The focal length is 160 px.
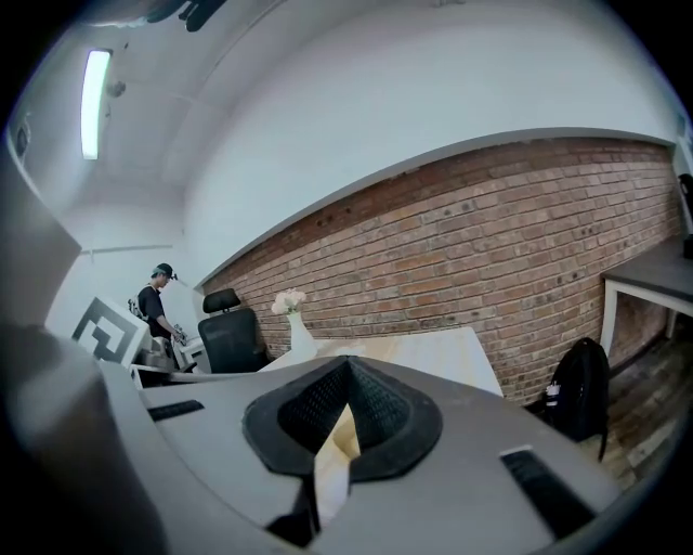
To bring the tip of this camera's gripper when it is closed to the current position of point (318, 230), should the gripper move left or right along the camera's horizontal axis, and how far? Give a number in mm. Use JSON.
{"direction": "left", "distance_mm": 165}

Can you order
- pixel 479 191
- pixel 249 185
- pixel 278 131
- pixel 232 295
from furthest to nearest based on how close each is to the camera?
pixel 232 295
pixel 249 185
pixel 278 131
pixel 479 191

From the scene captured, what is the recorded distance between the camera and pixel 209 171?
1.373 meters

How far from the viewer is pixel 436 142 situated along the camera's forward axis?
0.501 m

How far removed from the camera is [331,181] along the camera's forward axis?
2.383ft

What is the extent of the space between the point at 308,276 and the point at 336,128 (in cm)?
86.7

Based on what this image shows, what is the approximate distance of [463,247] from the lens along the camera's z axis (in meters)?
0.630

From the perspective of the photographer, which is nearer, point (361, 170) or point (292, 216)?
point (361, 170)

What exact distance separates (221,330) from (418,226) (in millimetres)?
1651

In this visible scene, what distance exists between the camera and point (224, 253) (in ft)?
4.173

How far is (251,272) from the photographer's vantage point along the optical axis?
4.321 ft

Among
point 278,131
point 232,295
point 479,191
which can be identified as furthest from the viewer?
point 232,295

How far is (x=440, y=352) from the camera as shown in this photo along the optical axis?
0.440 meters

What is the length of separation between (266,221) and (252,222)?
0.543 feet

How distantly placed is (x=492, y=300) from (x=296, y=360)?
0.909 metres

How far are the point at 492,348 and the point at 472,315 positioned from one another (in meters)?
0.210

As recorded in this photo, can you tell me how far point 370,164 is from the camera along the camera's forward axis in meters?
0.635

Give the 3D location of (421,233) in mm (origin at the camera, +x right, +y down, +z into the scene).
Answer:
(343, -194, 708)

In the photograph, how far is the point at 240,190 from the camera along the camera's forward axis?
1.067 m

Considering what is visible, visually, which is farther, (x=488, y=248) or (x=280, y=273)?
(x=280, y=273)

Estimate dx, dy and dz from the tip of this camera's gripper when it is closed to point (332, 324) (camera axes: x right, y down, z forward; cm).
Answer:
(-8.3, 25.2, 88.2)

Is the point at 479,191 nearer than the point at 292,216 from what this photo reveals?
Yes

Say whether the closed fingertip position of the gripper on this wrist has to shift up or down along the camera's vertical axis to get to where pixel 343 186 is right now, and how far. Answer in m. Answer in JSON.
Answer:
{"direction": "up", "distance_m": 0.463}

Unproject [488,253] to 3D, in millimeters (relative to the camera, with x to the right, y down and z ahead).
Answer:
(617, -98, 582)

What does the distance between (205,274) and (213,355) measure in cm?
102.3

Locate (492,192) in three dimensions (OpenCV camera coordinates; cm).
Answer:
(63.9, -36.8, 53.8)

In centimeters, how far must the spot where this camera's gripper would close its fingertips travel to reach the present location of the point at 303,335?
59.5
